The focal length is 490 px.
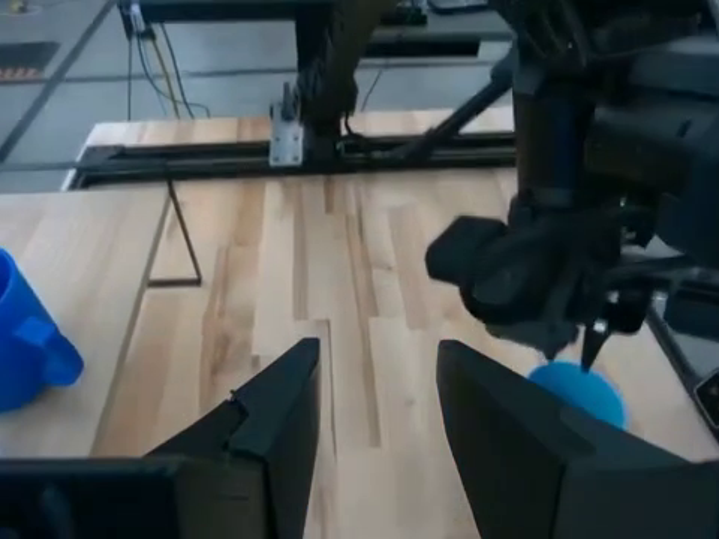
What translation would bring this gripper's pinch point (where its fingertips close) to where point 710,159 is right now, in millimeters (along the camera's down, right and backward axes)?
(-59, 118, -66)

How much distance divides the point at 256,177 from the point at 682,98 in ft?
2.043

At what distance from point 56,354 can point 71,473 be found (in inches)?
11.92

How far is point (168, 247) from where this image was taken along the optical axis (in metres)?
0.632

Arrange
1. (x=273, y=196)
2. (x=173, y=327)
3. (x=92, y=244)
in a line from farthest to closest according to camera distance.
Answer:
(x=273, y=196), (x=173, y=327), (x=92, y=244)

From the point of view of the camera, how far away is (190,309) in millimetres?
564

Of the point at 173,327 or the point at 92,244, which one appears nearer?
the point at 92,244

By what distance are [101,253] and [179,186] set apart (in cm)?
32.5

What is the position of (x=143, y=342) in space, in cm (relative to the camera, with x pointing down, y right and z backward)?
(8.1, -24.3, -53.1)

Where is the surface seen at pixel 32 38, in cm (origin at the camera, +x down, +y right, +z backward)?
(-142.4, -201.5, -287.2)

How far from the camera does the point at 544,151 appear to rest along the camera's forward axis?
0.835 feet

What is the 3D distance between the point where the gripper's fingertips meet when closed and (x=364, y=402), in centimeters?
39.7

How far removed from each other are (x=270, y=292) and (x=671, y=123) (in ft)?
1.527

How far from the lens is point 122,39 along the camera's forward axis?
2.887m

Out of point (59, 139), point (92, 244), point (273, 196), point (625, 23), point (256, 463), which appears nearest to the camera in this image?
point (256, 463)

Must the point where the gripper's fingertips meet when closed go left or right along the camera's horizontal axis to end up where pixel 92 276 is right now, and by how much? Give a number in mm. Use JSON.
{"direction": "left", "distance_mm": 233}

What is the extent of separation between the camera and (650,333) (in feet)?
1.818

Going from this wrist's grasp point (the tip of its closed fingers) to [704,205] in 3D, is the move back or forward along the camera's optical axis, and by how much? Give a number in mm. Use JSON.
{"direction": "forward", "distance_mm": 75}

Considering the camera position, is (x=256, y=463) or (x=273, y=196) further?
(x=273, y=196)

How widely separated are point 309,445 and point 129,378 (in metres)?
0.480

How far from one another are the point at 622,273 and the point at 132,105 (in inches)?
102.71

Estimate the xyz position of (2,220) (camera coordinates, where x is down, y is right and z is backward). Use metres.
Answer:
(-0.047, -0.344, -0.447)

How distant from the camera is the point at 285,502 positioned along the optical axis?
0.228 feet

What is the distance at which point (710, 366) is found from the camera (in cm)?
51.5

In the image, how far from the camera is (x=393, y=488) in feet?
1.420

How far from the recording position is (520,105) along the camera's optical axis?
0.836 ft

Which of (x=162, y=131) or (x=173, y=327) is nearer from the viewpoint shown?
(x=173, y=327)
